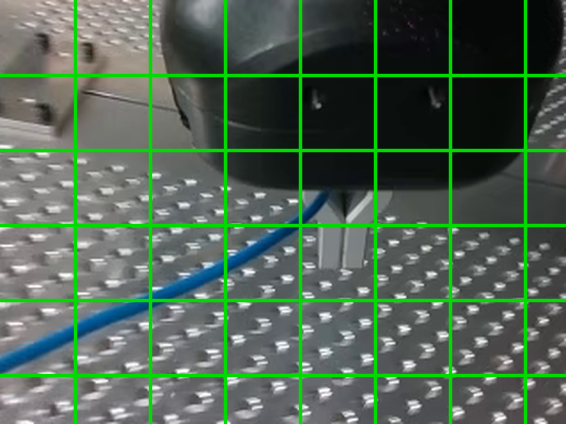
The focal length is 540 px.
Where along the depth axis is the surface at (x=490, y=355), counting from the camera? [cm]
approximately 25.8 cm

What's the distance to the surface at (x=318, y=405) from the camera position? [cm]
approximately 22.1 cm

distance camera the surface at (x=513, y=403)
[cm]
approximately 24.0 cm

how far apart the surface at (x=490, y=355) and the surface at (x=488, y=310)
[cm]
approximately 2.9 cm

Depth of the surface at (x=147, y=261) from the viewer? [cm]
approximately 26.1 cm

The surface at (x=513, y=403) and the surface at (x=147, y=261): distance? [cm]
approximately 18.2 cm

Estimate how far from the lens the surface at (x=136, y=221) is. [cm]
approximately 27.9 cm

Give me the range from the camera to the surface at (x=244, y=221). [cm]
approximately 29.4 cm

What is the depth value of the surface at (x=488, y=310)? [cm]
approximately 27.9 cm

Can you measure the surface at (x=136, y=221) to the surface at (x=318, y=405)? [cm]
approximately 13.1 cm

